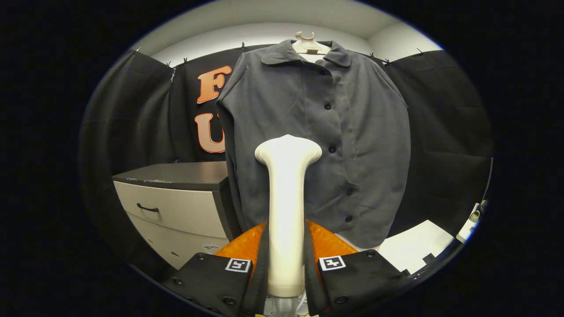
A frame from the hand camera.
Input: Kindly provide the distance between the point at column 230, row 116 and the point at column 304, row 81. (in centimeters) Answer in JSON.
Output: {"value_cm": 17.3}
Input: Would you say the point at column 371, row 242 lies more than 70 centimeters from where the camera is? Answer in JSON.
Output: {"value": false}
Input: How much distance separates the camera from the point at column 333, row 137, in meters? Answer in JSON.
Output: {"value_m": 0.260}
